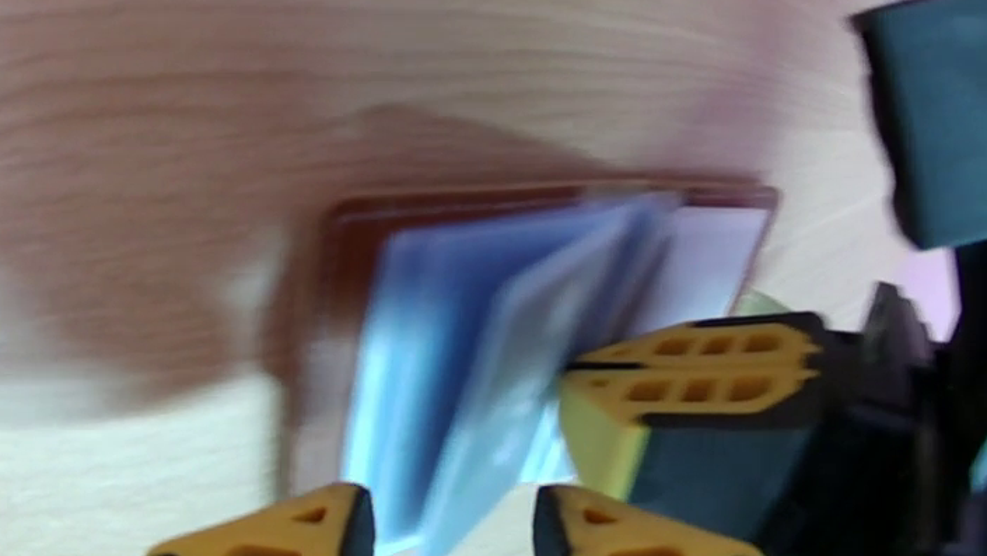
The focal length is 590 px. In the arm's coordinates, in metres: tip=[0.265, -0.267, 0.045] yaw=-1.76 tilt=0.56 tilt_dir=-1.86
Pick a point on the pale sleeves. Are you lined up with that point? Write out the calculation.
Pale sleeves: pixel (494, 367)
Spot straight below the gripper: (369, 392)
Error right in the image ≈ 0.024 m
Error up in the image ≈ 0.003 m
Image right, in the arm's axes = (cos(yaw), sin(yaw)) = (cos(-1.76), sin(-1.76)) = (-0.188, -0.982)
Image up, in the arm's axes = (-sin(yaw), cos(yaw)) = (0.982, -0.188)
Move = error right · image right + error up · image up = 0.024 · (-0.188, -0.982) + 0.003 · (0.982, -0.188) = (-0.002, -0.024) m
New position = tip + move = (0.265, -0.267) + (-0.002, -0.024) = (0.263, -0.291) m
Length of the move = √((-0.002)² + (-0.024)²) = 0.024 m
Lined up (within 0.02 m)? 0.024 ≥ 0.02, so no
